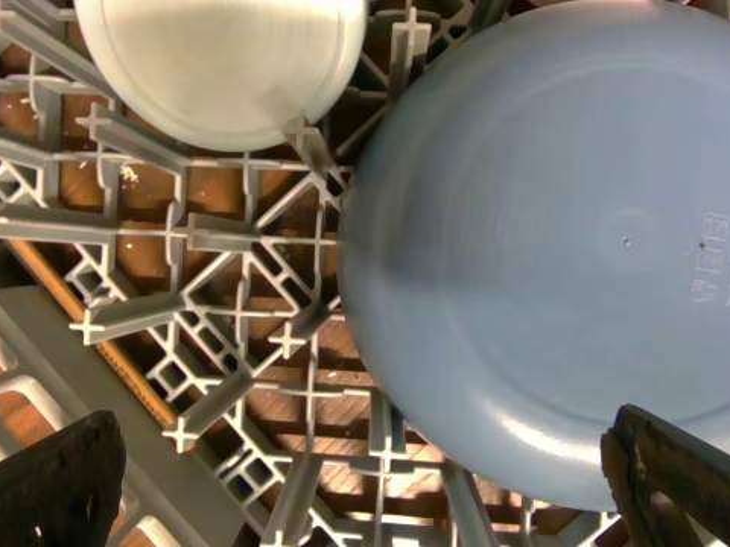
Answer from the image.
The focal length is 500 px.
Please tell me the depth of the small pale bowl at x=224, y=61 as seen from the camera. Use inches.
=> 6.8
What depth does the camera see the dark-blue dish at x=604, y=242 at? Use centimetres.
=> 15.7
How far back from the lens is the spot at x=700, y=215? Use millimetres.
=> 156
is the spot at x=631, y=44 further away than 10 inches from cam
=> No.
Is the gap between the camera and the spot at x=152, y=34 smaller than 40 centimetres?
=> Yes.
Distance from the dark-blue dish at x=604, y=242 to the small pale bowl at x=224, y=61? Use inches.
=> 5.6
